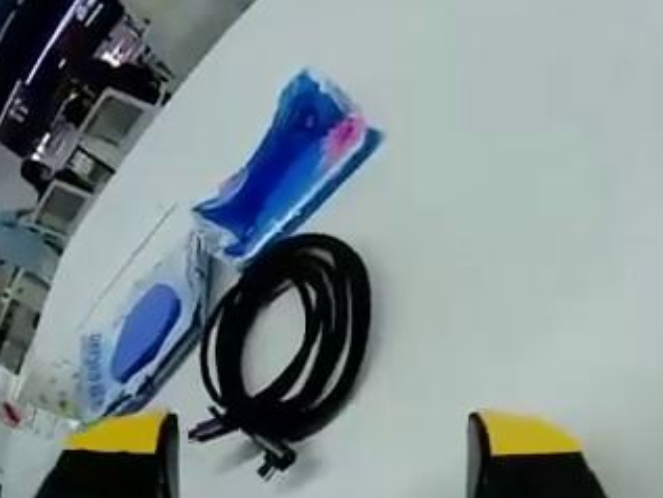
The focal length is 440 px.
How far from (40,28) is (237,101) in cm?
565.9

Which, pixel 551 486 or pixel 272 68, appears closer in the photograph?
pixel 551 486

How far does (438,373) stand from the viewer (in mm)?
154

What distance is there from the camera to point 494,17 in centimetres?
22.7

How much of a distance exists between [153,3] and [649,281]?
282.6 cm

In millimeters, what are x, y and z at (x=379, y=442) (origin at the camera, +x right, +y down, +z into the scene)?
(19, 74, 156)

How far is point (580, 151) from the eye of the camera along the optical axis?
0.150m

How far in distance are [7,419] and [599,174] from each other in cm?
53.1

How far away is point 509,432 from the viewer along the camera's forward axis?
88 millimetres

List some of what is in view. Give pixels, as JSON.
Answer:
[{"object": "black cable", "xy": [289, 331]}]

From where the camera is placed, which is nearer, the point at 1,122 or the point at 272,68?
the point at 272,68

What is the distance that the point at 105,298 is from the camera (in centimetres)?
53.5

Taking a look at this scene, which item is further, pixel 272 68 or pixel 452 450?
pixel 272 68

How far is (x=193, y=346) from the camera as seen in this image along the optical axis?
0.294 meters

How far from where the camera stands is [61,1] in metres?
4.099

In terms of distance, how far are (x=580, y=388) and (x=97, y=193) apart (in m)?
3.253

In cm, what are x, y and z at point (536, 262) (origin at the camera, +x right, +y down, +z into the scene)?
(7.3, 0.6, 14.6)

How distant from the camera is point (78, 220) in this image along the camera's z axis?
285.3cm
